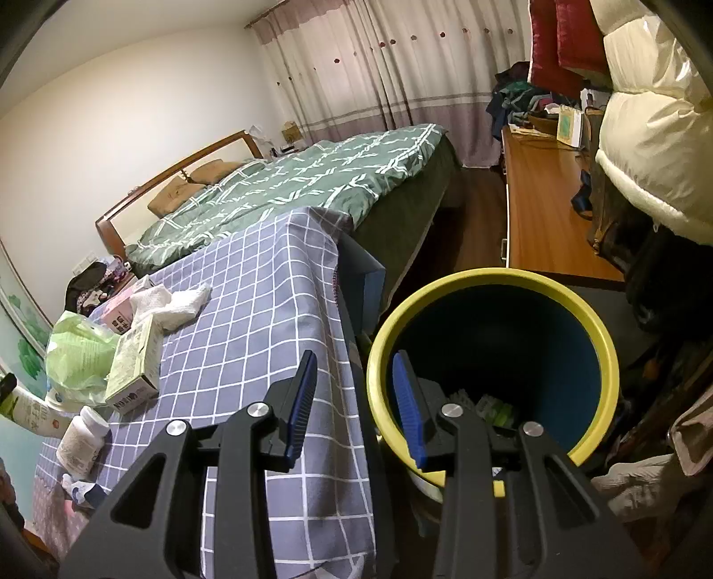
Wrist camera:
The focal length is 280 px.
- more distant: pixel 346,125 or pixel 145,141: pixel 346,125
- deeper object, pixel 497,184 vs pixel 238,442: pixel 497,184
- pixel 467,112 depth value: 2.01 m
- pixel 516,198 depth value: 0.63 m
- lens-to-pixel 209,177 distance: 2.10 m
